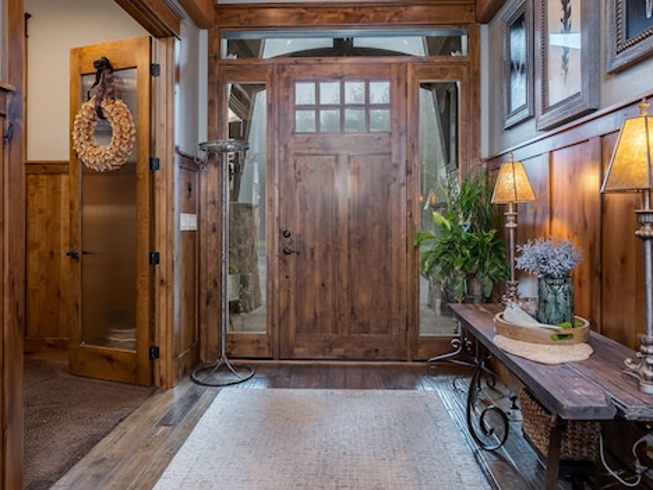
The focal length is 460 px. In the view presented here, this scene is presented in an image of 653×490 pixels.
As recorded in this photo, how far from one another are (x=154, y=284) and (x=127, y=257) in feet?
1.40

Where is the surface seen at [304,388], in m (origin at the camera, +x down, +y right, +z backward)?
(1.01, -0.15, -3.32)

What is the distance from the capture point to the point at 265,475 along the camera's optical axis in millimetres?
2214

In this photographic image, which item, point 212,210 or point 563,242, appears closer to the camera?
point 563,242

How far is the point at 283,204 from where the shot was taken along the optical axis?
3.86 metres

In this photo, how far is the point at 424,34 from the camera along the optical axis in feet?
12.4

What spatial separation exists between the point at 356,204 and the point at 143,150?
171cm

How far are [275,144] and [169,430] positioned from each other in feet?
7.44

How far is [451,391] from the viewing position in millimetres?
3263

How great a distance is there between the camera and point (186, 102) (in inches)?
138

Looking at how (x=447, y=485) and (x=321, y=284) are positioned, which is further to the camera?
(x=321, y=284)

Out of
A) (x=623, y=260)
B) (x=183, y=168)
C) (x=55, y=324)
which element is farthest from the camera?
(x=55, y=324)

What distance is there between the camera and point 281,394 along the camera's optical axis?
3.22 meters

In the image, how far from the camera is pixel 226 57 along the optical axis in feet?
12.7

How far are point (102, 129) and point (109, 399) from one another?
1967mm

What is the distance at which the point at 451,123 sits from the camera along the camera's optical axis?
382 centimetres

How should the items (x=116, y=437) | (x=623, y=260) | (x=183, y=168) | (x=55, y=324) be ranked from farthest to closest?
(x=55, y=324) > (x=183, y=168) > (x=116, y=437) > (x=623, y=260)

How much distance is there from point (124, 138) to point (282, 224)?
137 cm

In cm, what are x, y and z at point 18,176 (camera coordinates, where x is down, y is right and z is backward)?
(-27, -118, -175)

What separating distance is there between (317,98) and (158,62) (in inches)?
50.5

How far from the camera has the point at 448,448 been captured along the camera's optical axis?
244cm

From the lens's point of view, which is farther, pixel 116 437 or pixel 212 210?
pixel 212 210

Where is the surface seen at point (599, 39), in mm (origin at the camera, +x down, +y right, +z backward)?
(-974, 1292, -2087)
